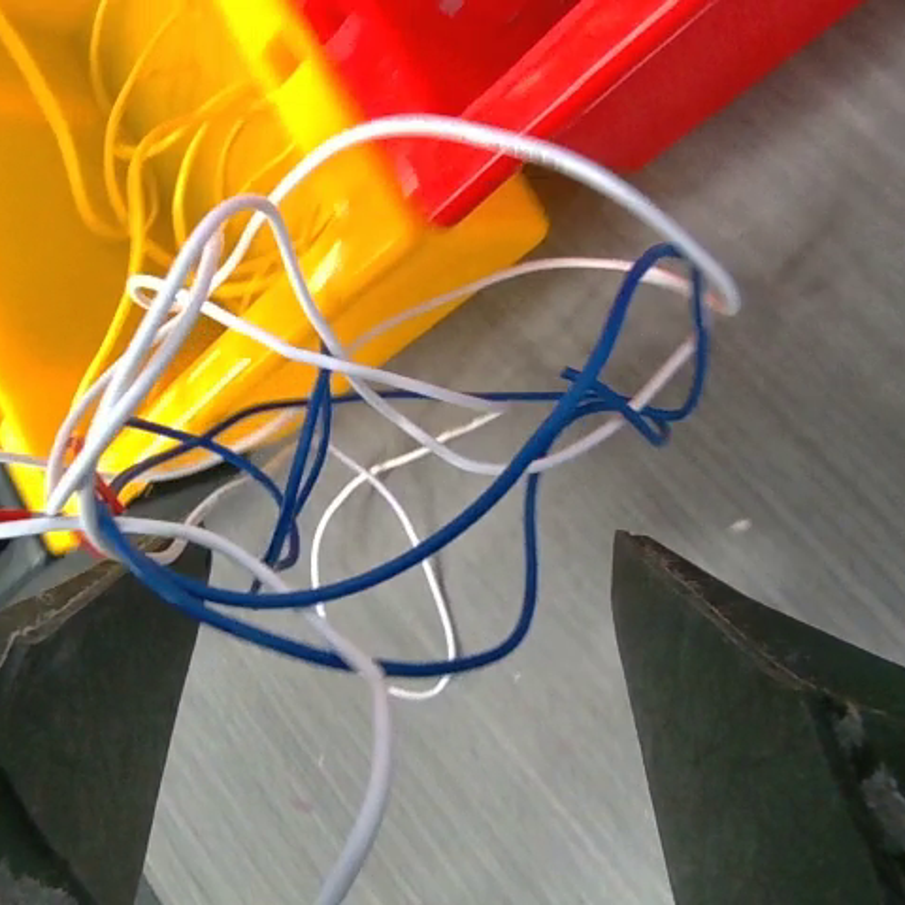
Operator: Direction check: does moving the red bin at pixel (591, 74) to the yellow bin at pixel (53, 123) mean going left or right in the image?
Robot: Left
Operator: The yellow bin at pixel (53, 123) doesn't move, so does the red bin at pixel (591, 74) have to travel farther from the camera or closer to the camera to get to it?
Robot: Farther
